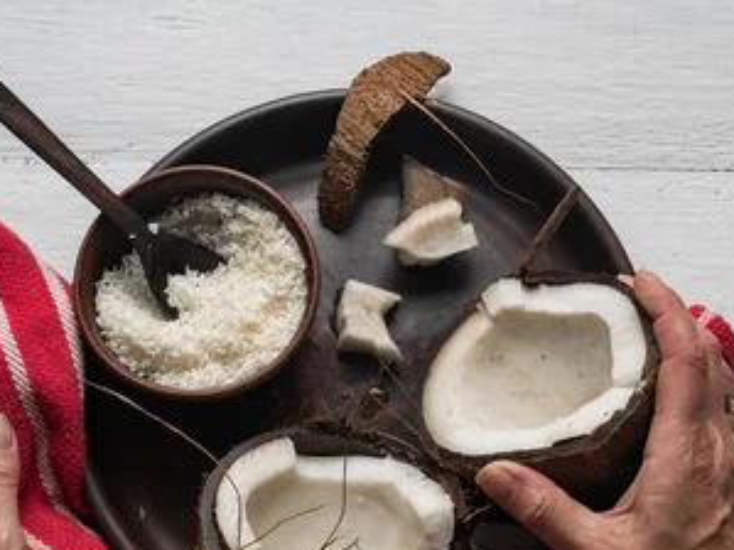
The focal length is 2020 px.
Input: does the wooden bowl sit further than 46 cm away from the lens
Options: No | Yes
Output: Yes
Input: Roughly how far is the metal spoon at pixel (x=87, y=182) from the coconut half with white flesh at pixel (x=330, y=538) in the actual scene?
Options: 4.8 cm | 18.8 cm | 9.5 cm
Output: 18.8 cm
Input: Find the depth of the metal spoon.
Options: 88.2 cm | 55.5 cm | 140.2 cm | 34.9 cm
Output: 88.2 cm
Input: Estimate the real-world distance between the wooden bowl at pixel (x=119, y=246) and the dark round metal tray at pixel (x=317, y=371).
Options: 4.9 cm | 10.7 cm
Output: 10.7 cm
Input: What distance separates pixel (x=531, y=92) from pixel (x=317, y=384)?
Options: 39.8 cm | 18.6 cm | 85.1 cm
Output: 18.6 cm
